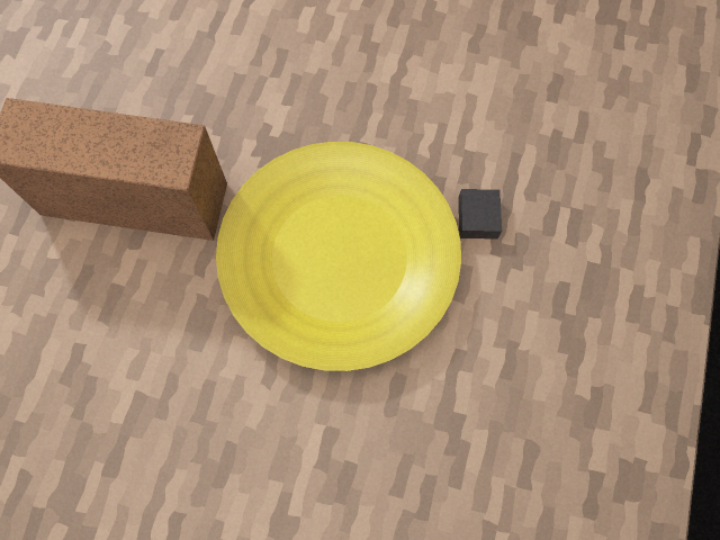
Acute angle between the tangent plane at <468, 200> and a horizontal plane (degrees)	0
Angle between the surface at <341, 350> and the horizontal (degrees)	23
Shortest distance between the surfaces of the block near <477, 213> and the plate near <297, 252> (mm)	6
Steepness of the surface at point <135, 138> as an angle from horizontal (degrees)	0
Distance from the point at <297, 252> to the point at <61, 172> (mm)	176
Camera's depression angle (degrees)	71
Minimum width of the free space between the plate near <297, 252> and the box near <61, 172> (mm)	8
